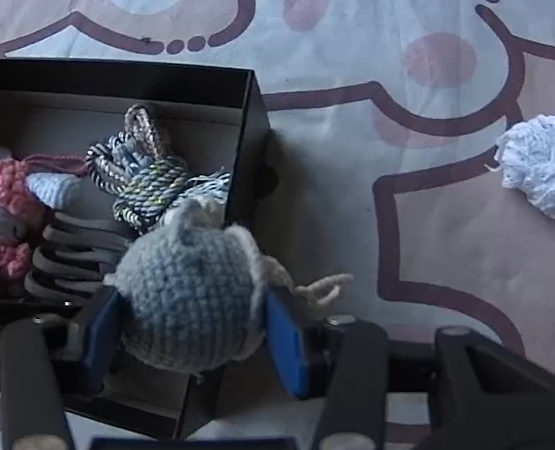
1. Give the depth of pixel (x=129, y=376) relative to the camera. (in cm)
It's 27.3 cm away.
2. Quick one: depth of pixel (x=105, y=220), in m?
I'd say 0.266 m.
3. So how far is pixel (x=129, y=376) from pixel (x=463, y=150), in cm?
Roughly 22.7 cm in a straight line.
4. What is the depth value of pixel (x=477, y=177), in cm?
Maybe 28.6 cm.
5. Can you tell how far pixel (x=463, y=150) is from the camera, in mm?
Approximately 290 mm.
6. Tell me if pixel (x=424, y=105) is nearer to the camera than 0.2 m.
no
